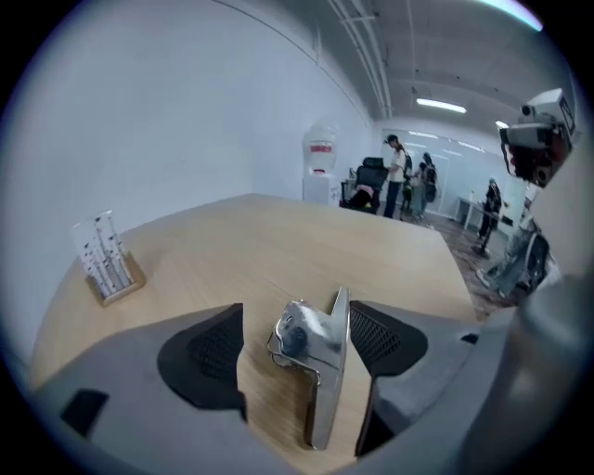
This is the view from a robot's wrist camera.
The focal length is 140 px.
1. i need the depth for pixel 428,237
Approximately 12.4 inches.
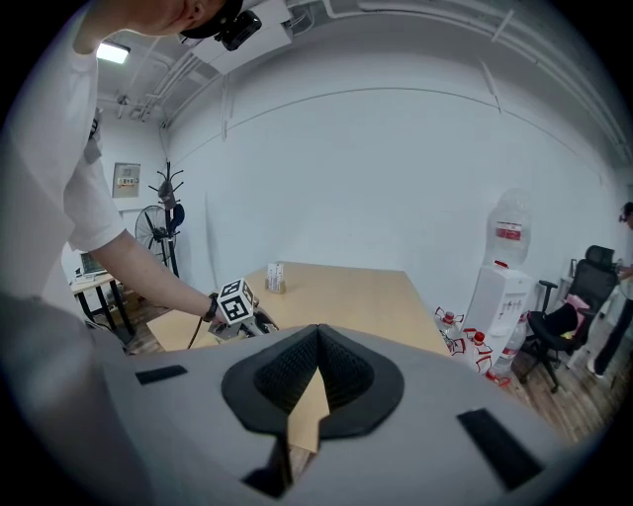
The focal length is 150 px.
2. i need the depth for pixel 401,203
Approximately 35.2 inches.
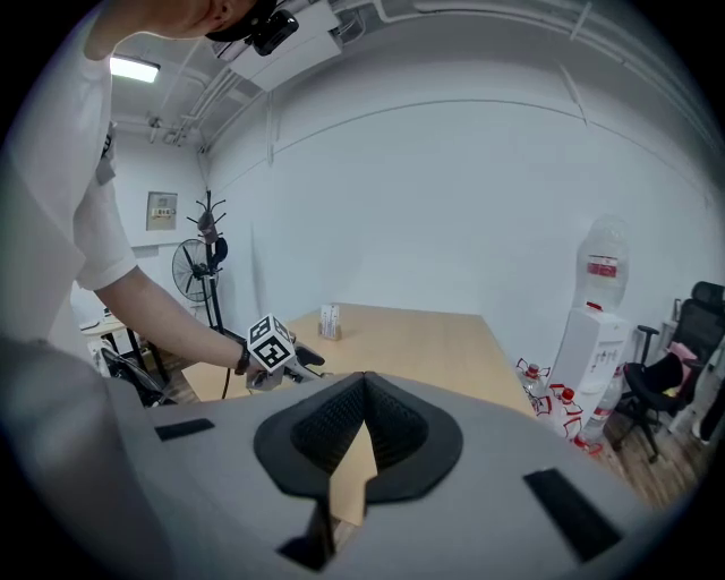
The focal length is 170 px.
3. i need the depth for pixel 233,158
Approximately 62.8 inches.
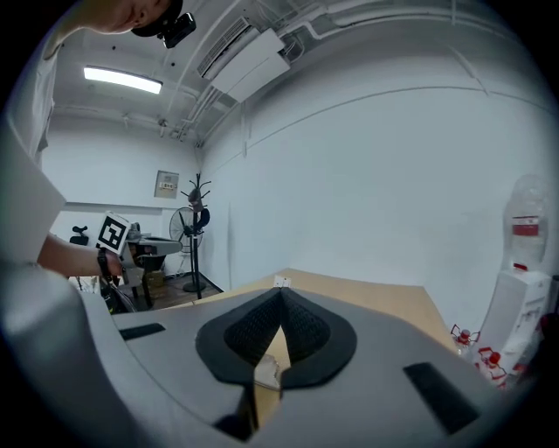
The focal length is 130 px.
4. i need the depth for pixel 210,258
Approximately 86.5 inches.
